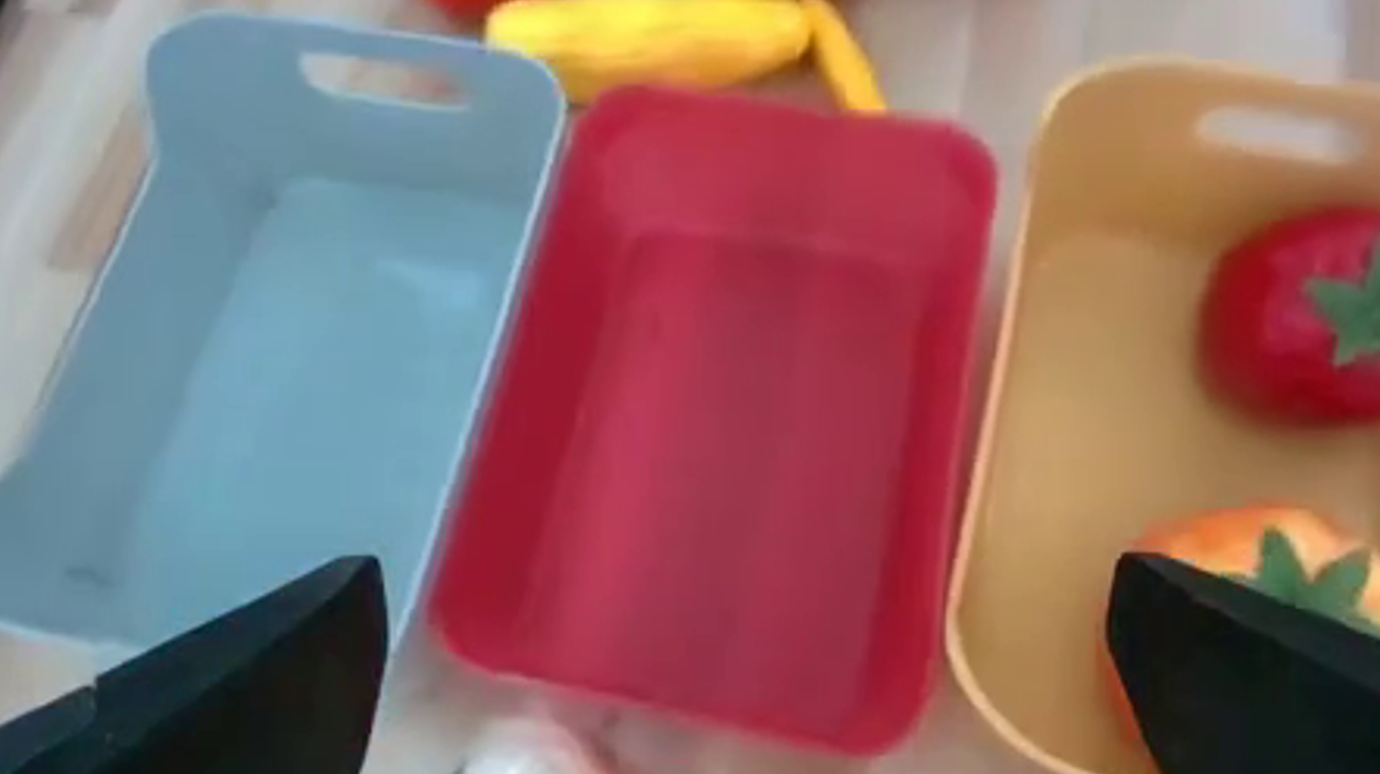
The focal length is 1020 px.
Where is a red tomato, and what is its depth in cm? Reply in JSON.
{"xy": [1337, 307], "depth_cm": 27.2}
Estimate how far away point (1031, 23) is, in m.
0.390
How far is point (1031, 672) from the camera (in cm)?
29.8
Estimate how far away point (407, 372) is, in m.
0.351
